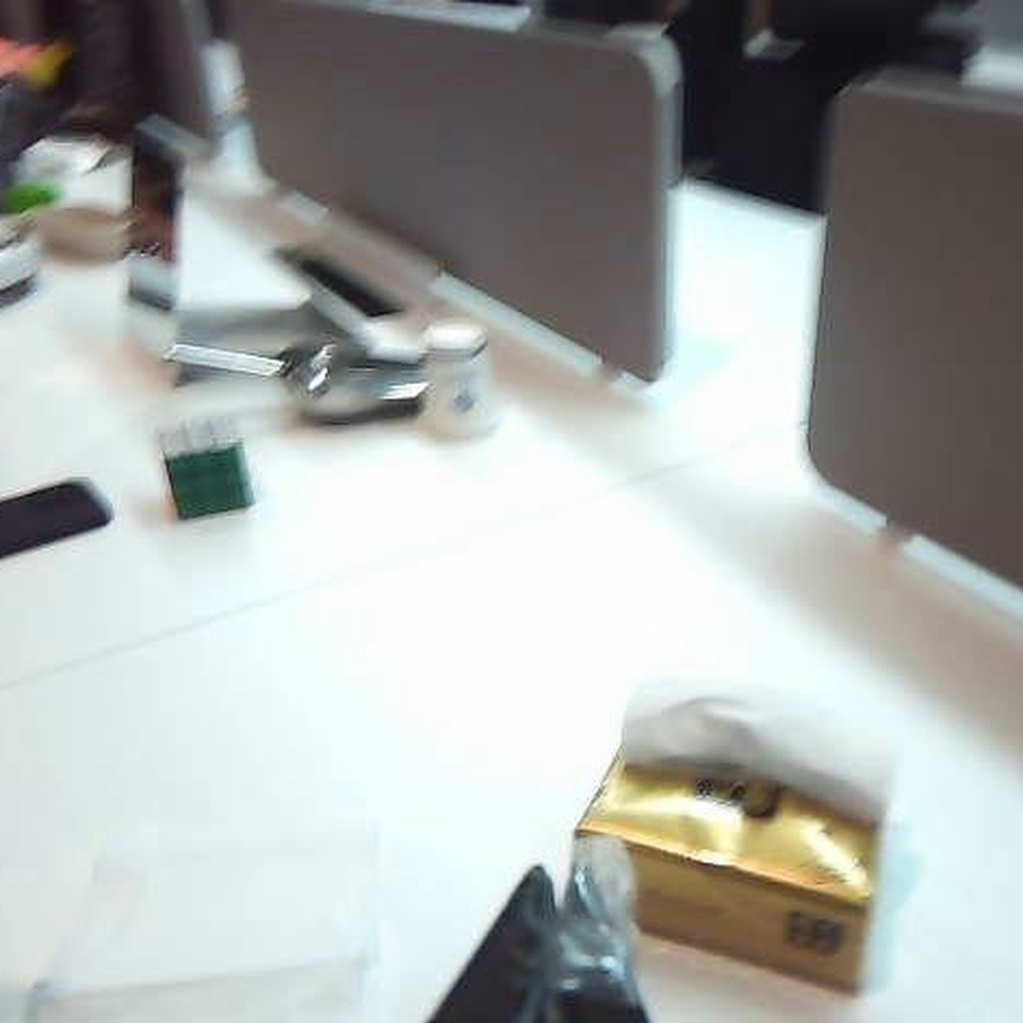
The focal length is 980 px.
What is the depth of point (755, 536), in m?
0.778
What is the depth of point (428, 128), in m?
1.188
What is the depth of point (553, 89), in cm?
95.7
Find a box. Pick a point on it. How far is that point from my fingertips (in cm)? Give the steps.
Where the fingertips would meet: at (564, 883), depth ≈ 9.6 cm
Box: at (761, 881), depth ≈ 42.2 cm
Forward = object depth − fingertip depth = 42.2 − 9.6 = 32.6 cm
Right of the fingertips ≈ 5.4 cm
Down from the fingertips ≈ 12.6 cm
Straight-line distance = √(forward² + right² + down²) = √(32.6² + 5.4² + 12.6²) = 35.4 cm
